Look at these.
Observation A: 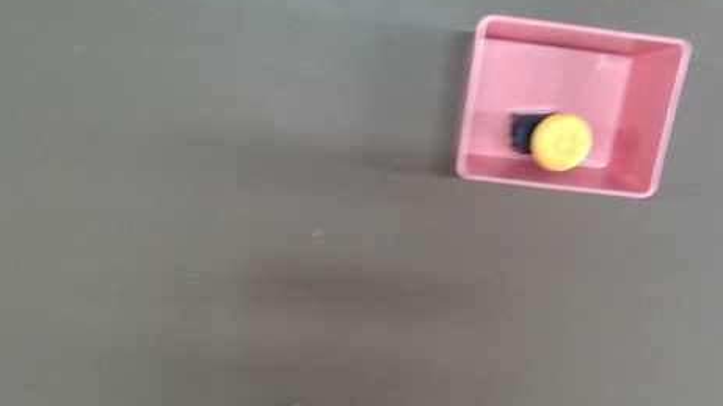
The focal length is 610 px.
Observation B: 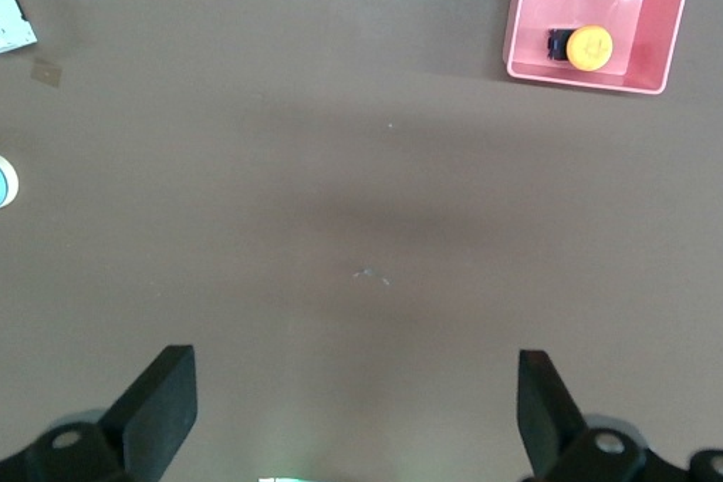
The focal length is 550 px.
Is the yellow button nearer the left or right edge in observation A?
right
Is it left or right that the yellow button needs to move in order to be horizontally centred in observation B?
left
